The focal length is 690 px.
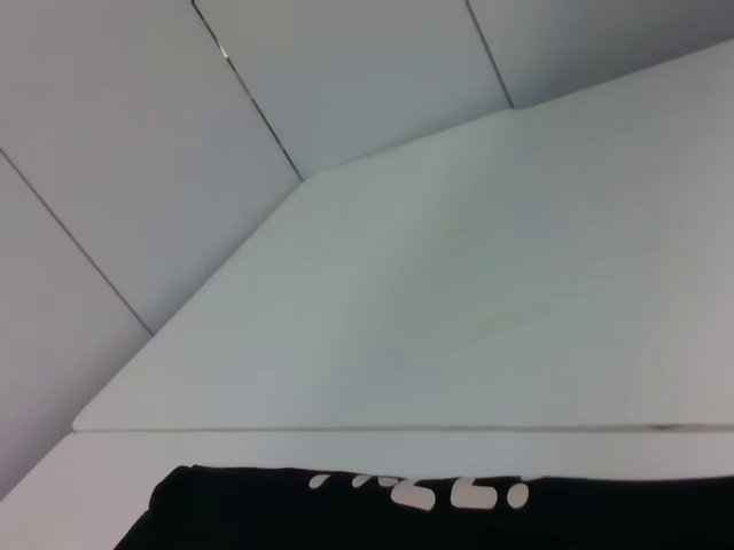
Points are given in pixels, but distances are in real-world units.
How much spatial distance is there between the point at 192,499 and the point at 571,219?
39.8 centimetres

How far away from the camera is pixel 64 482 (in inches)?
28.08

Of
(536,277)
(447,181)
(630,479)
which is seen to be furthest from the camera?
(447,181)

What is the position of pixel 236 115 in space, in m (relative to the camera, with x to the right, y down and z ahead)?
(-0.216, -0.257, 1.099)

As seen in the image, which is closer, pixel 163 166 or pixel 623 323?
pixel 623 323

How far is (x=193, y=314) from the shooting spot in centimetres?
93.1

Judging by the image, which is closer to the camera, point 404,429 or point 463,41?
point 404,429

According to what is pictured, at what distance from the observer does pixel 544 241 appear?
24.38 inches

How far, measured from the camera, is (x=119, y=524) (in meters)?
0.593

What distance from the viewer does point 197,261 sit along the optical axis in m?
1.032

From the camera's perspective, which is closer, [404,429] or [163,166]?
[404,429]

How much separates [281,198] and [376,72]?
27.3cm

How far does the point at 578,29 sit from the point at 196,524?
71.0cm

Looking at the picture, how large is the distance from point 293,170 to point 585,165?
595 millimetres

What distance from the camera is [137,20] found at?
0.976 m

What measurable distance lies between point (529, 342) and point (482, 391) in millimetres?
53

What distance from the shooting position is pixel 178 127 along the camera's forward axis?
40.13 inches

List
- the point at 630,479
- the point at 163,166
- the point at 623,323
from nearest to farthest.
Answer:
the point at 630,479
the point at 623,323
the point at 163,166

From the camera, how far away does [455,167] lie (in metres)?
0.880

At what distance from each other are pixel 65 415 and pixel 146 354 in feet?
0.395

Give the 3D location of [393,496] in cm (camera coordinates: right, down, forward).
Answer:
(1.2, 13.0, 41.5)

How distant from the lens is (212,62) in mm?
1071

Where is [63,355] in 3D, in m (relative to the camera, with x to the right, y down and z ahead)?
(-0.389, 0.098, 0.880)
